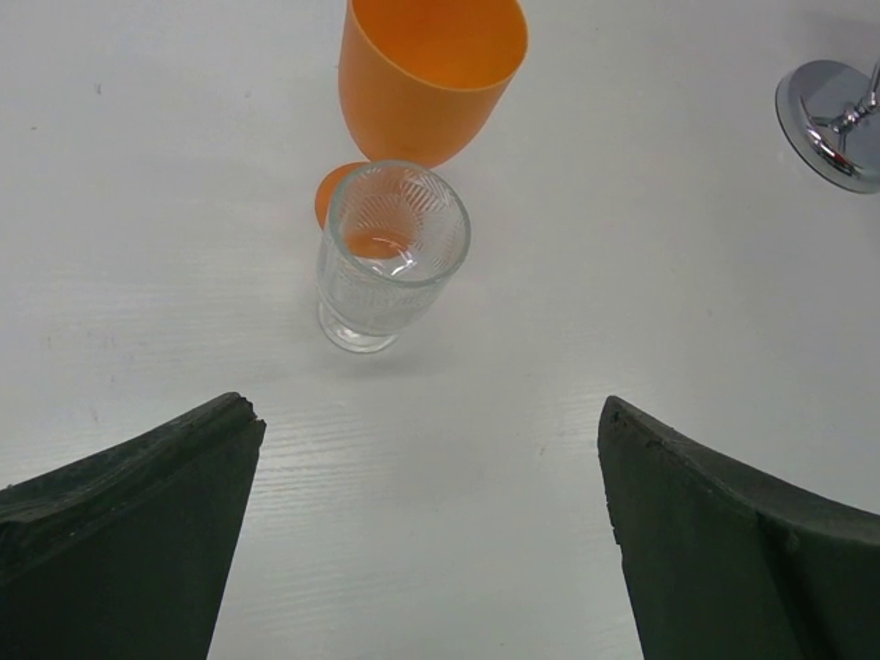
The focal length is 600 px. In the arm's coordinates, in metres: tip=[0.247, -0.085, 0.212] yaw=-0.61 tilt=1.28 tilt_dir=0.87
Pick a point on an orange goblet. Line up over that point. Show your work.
Orange goblet: pixel (433, 51)
Spot straight below the gripper: (332, 496)
Gap right in the picture ≈ 0.020 m
Gap up in the picture ≈ 0.207 m
Picture right, in the arm's axes = (cos(yaw), sin(yaw)) = (cos(-0.61), sin(-0.61)) = (0.820, -0.573)
Picture up, in the arm's axes = (-sin(yaw), cos(yaw)) = (0.573, 0.820)
Move = gap right · picture right + gap up · picture up = 0.020 · (0.820, -0.573) + 0.207 · (0.573, 0.820) = (0.135, 0.158) m
Goal = tip + move = (0.247, -0.085) + (0.135, 0.158) = (0.382, 0.073) m
Length of the move = √(0.135² + 0.158²) = 0.208 m
Lined up before moving (within 0.02 m)? 0.208 ≥ 0.02, so no
